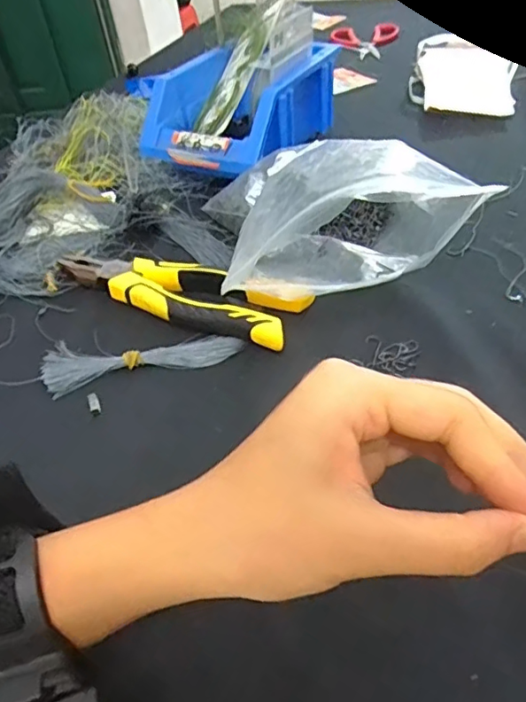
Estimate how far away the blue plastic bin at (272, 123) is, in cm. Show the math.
Edge pixels: (131, 95), (339, 50)
Physical span across the line of sight ≈ 20.3 cm
Span in the image = √((339 - 131)² + (95 - 50)²) = 213 px
Focal length ≈ 560 px
Distance from the camera = focal length × physical span / span in the image = 560 × 20.3 / 213 = 53.4 cm
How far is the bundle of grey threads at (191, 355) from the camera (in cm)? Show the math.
Edge pixels: (42, 382), (241, 340)
Physical span across the line of sight ≈ 12.6 cm
Span in the image = √((241 - 42)² + (382 - 340)²) = 203 px
Distance from the camera = focal length × physical span / span in the image = 560 × 12.6 / 203 = 34.8 cm
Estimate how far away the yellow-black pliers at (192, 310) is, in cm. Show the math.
Edge pixels: (58, 262), (283, 326)
Physical span across the line of sight ≈ 16.3 cm
Span in the image = √((283 - 58)² + (326 - 262)²) = 234 px
Distance from the camera = focal length × physical span / span in the image = 560 × 16.3 / 234 = 39.0 cm
